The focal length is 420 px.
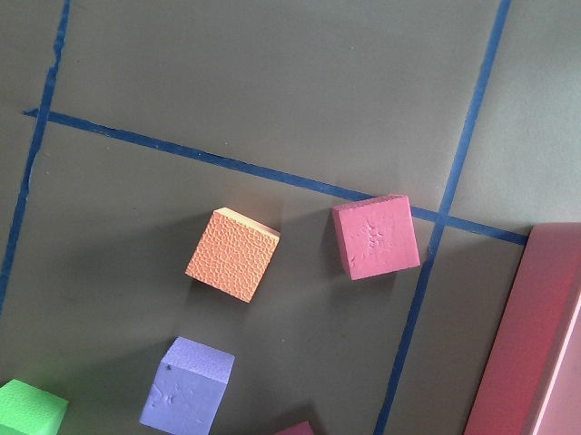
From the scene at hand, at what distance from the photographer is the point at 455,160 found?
0.41 meters

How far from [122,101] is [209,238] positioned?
0.17 meters

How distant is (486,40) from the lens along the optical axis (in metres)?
0.40

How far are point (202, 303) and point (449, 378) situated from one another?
258 mm

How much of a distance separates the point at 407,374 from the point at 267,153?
0.26m

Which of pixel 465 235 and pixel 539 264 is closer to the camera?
pixel 539 264

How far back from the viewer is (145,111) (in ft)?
1.32

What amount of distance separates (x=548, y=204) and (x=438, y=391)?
216mm

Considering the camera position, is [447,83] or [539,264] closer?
[539,264]

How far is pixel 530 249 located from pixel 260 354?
28.0cm

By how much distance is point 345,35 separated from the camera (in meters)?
0.40

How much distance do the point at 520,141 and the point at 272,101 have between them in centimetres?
24.3

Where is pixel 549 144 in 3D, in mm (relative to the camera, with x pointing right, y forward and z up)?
(251, 407, 70)

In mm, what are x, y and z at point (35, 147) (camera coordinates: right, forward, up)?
(-246, 403, 66)

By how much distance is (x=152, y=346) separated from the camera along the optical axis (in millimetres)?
416

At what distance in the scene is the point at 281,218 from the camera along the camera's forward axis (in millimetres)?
409

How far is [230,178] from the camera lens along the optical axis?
0.41m

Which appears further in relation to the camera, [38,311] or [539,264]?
[38,311]

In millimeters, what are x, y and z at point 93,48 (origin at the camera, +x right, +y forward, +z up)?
(-189, 398, 160)

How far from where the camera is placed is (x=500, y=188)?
41.0cm

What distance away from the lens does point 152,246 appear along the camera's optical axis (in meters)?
0.41
